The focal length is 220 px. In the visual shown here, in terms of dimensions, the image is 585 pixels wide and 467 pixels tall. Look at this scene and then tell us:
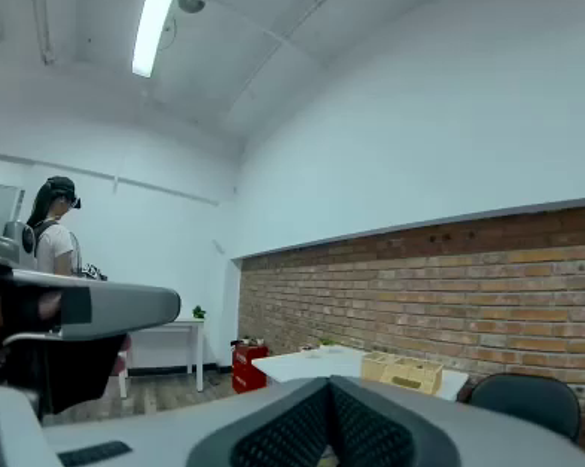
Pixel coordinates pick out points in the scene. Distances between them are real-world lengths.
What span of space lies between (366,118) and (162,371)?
2974 mm

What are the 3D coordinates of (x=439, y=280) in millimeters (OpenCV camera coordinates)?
(676, 204, 881)

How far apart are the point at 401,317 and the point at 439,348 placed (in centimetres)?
24.9

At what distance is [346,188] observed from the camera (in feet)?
4.34

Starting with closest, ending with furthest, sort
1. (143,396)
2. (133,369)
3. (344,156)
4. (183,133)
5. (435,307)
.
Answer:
(435,307) < (344,156) < (143,396) < (133,369) < (183,133)

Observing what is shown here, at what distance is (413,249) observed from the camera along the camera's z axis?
1031mm

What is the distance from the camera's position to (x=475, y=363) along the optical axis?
641 mm

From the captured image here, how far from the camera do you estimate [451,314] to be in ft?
2.60

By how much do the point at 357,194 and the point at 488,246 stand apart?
726 mm

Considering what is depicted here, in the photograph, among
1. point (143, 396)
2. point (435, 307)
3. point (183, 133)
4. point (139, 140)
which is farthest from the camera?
point (183, 133)

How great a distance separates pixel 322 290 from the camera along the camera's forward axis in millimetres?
1505

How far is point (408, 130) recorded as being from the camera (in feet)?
3.36

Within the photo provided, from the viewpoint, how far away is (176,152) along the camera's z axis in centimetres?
261.8

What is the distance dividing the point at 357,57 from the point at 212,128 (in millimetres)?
2103

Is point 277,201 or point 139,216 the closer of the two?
point 277,201

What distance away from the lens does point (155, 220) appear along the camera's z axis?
2.39 m

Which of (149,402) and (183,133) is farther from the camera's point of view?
(183,133)

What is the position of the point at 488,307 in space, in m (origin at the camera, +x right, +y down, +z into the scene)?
(0.795, 0.282, 0.671)

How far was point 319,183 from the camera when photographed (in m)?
1.55

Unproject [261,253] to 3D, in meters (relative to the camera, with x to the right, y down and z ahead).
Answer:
(-0.293, 0.183, 2.098)

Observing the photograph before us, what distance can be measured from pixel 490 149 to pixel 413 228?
20.64 inches

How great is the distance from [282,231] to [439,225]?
1.17m

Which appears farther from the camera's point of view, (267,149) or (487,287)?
(267,149)
